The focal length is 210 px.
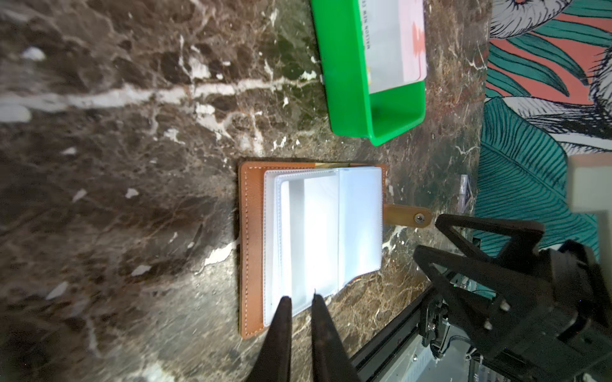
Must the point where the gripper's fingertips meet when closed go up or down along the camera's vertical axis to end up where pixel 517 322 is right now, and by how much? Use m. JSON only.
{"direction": "down", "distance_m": 0.034}

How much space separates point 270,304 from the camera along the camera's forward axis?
139 millimetres

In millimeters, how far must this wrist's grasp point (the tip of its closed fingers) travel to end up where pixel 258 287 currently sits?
48

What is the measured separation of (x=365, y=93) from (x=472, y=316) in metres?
0.180

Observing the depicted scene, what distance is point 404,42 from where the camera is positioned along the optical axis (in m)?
0.153

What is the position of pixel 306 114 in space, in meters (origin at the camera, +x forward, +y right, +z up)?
(0.157, 0.005, 0.048)

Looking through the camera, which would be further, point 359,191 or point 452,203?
point 452,203

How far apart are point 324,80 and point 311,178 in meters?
0.071

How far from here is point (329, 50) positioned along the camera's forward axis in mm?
149

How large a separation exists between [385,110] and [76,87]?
0.717ft

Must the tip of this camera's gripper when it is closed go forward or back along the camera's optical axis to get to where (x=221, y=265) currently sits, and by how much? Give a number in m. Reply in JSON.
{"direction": "forward", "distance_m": 0.030}

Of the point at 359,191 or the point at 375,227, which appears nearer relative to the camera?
the point at 359,191

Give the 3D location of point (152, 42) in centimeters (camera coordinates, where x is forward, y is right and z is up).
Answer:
(9.6, -6.6, 5.9)

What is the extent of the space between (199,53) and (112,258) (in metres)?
0.098

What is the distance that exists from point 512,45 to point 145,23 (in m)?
0.786

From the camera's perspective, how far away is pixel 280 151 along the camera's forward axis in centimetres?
14.5

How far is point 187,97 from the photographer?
0.351 feet

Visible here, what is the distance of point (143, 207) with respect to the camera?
3.88 inches

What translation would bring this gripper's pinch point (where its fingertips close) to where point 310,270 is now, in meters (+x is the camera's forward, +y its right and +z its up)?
(0.065, 0.009, -0.009)

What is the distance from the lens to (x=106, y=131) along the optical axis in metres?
0.089

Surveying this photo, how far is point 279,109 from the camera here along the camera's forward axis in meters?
0.142

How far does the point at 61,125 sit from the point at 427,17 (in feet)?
1.218

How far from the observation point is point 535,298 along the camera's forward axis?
131 millimetres

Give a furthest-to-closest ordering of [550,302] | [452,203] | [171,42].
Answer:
[452,203] > [550,302] > [171,42]

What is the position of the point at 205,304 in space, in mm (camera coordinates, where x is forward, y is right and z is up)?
(120, -53, -63)

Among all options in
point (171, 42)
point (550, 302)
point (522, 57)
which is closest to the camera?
point (171, 42)
